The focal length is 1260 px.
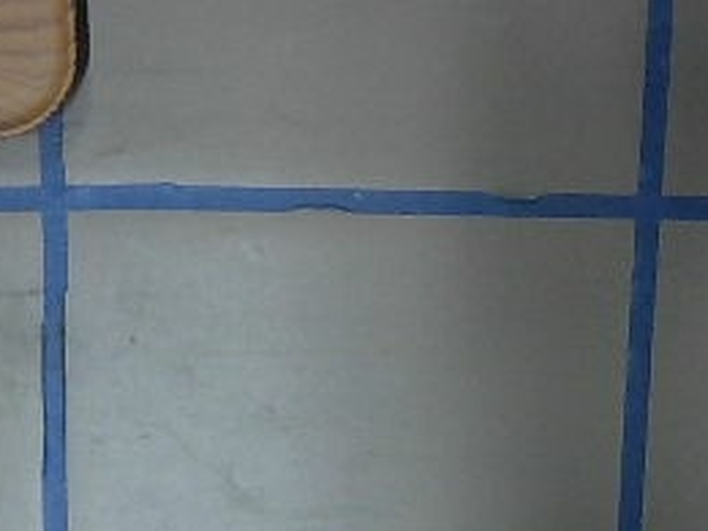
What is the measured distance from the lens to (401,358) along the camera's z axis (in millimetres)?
520

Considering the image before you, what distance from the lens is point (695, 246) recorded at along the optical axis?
0.520m

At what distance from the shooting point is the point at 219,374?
520 mm

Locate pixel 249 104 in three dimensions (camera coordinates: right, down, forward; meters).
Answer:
(-0.042, -0.064, 0.515)

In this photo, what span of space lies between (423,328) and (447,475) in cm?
6.3

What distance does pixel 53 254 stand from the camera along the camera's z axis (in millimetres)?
517

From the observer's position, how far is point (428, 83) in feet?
1.690

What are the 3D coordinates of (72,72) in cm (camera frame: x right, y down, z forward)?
(-11.1, -7.6, 50.4)

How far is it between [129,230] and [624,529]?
9.51 inches

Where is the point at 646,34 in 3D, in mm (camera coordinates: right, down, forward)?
(117, -92, 516)

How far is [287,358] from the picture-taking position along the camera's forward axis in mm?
520

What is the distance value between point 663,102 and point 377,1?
0.399ft

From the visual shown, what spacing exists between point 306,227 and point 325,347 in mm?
50

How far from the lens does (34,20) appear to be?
0.508 m

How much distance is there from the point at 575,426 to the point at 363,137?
0.486 feet

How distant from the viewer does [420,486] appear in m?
0.523

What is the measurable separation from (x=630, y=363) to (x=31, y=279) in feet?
0.818

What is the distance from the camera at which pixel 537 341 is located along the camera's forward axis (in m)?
0.521
